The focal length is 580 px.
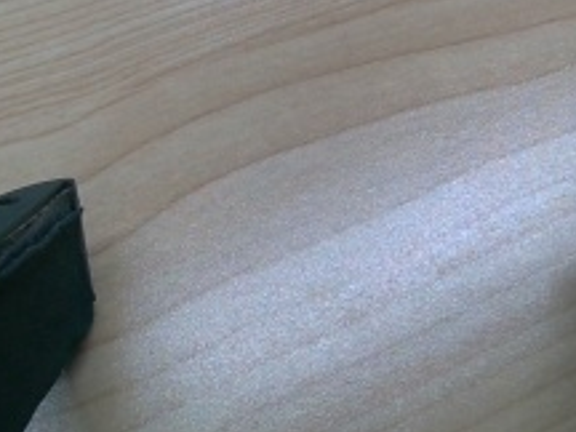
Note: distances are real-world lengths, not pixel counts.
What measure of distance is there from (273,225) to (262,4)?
52mm

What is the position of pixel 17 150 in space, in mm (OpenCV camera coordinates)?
(-52, -13, 114)

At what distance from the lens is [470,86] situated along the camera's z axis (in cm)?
11.7

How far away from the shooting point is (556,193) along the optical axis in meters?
0.107

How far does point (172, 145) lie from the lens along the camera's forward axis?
114 mm

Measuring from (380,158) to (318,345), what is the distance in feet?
0.124

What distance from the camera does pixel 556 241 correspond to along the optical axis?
0.340ft

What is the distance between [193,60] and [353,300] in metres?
0.060

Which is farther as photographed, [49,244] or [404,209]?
[404,209]

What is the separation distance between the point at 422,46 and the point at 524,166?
0.033 m

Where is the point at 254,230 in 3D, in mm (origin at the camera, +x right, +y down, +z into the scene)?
(-6, 3, 106)

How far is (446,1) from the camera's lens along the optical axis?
126 millimetres

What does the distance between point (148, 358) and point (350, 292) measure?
3.6 cm

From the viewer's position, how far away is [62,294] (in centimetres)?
8.2

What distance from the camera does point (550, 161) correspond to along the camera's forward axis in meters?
0.110

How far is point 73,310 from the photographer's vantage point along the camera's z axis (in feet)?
0.281

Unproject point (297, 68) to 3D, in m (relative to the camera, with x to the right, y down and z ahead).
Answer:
(0.002, -0.031, 0.120)

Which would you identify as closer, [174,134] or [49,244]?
[49,244]

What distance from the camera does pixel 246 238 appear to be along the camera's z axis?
0.347ft

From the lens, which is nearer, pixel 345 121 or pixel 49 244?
pixel 49 244

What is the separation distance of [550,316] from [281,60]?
7.2cm
